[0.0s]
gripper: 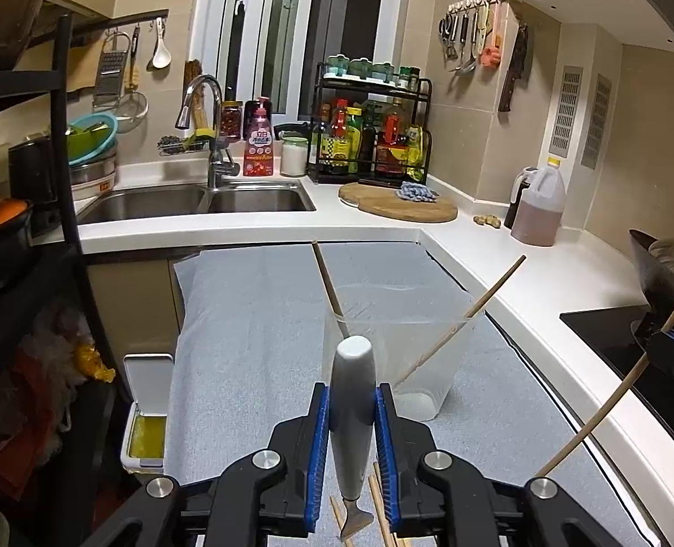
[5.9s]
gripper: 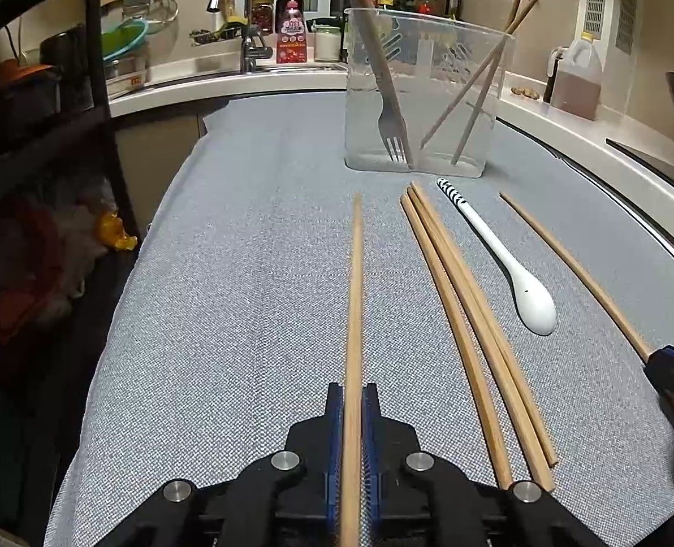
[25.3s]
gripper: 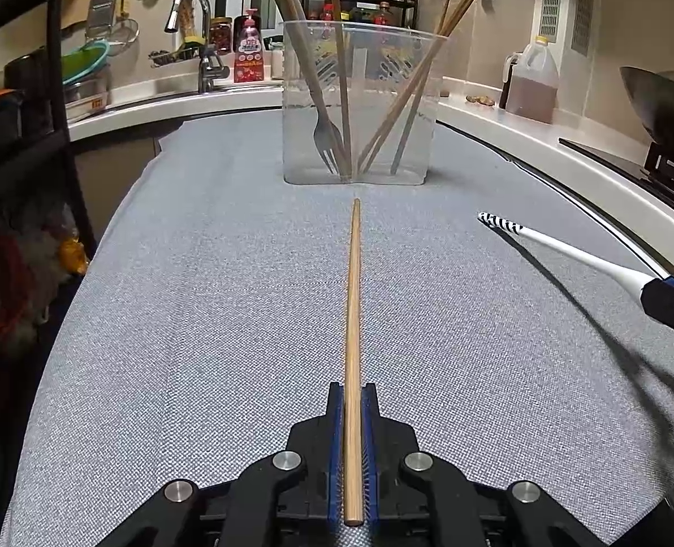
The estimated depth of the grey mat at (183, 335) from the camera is 15.2 cm.
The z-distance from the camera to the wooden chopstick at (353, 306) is 17.3 cm.
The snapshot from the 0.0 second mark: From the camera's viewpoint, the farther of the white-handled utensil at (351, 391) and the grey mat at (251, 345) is the grey mat.
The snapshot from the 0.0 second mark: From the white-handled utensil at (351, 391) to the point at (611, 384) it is 47.6 cm.
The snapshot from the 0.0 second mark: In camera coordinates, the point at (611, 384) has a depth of 36.0 cm.
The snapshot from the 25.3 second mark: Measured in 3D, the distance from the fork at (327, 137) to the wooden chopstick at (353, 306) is 19.5 cm.
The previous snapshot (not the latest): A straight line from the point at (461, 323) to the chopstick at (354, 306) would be 5.2 cm long.
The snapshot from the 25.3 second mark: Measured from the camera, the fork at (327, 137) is 30.5 cm away.
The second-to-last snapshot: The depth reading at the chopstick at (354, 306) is 17.0 cm.
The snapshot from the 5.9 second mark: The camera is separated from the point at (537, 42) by 71.1 cm.
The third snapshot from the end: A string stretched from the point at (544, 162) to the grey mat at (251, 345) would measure 97.7 cm.
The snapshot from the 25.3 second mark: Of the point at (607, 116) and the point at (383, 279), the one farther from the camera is the point at (607, 116).
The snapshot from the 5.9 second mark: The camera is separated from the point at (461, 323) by 15.6 cm.
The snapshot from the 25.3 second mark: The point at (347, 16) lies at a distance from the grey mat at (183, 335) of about 127.6 cm.
